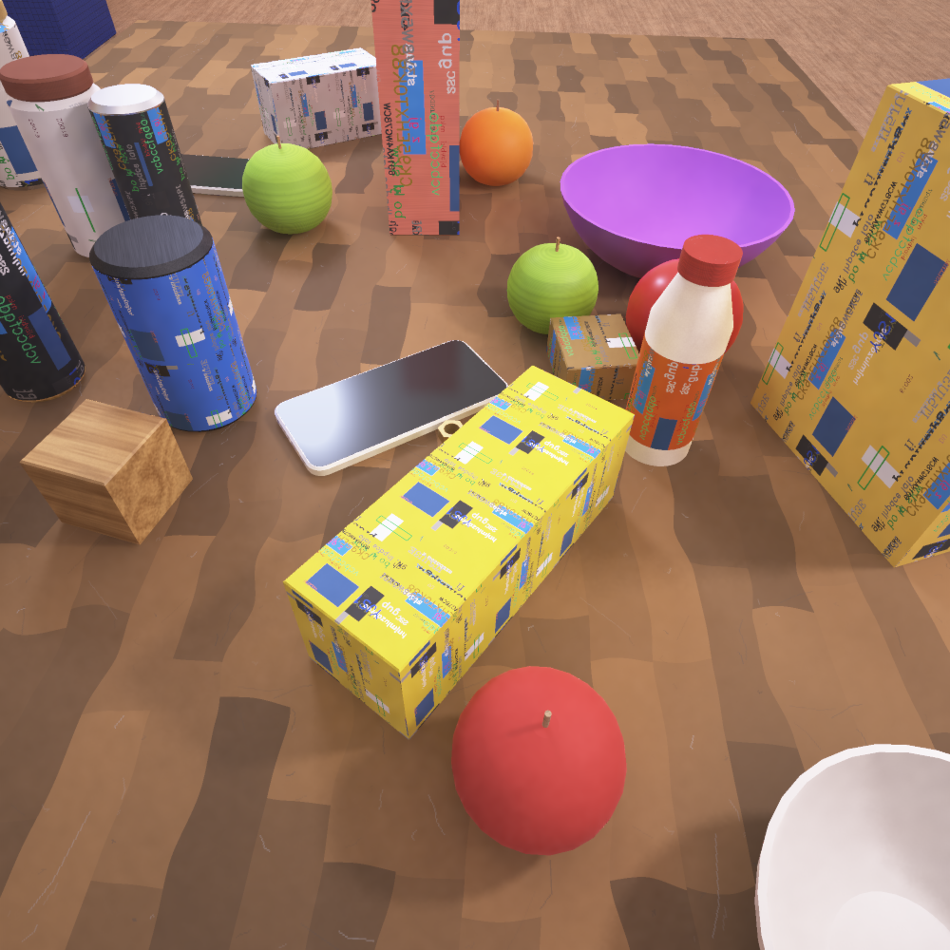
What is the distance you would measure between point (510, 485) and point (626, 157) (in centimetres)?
44.9

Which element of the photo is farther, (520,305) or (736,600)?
(520,305)

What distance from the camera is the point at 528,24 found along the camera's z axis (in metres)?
3.334

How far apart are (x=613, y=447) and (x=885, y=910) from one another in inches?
8.97

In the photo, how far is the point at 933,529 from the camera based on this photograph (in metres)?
0.359

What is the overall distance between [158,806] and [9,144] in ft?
2.133

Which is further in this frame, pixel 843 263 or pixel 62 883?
pixel 843 263

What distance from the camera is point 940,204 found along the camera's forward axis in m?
0.311

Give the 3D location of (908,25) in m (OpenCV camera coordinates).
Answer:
(2.236, -2.320, 3.449)

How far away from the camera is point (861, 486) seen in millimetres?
393

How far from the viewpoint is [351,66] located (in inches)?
28.68

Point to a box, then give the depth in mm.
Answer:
(458, 545), 300 mm

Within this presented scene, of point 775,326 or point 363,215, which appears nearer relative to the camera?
point 775,326

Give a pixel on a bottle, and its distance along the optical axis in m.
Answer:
(682, 351), 0.366 m

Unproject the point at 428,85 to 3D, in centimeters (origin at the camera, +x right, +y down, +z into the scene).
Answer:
(-3.7, -31.1, 53.3)

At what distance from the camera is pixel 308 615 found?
0.960 feet

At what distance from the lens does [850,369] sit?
382 mm

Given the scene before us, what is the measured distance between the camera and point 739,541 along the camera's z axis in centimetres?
39.3

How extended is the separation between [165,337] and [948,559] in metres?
0.471
